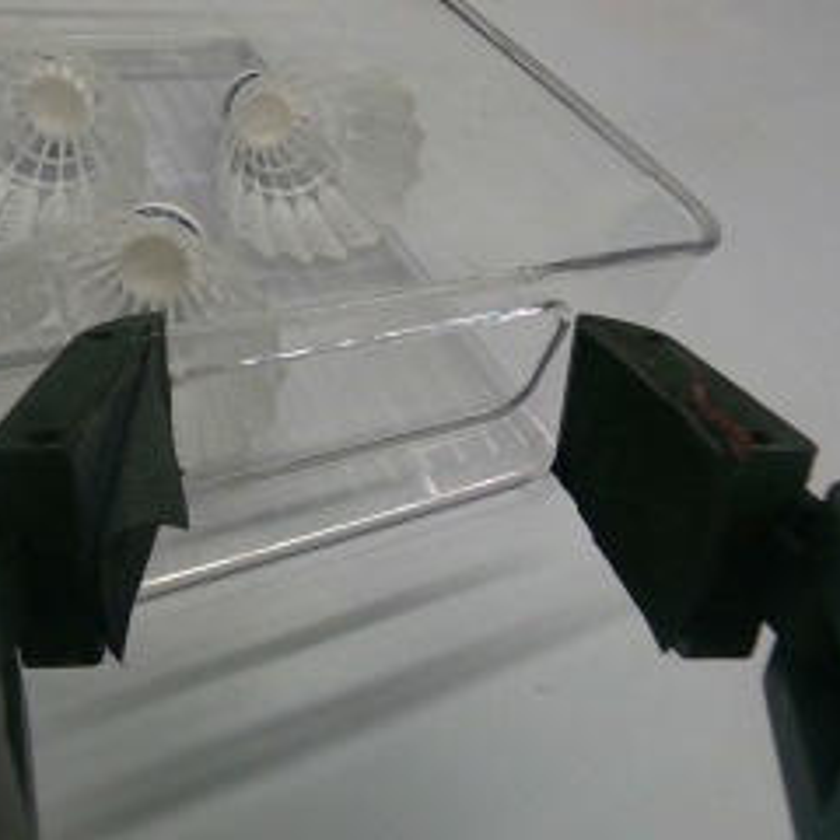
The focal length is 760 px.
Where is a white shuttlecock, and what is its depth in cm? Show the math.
Location: (323, 134)
Edges: (218, 159), (414, 159)
Size in the image = 414 - 218 = 196 px
True size ~ 6.4 cm
Distance = focal length * true size / size in the image = 760 * 6.4 / 196 = 24.8 cm
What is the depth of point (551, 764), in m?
0.152
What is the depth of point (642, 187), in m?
0.167
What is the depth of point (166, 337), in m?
0.102
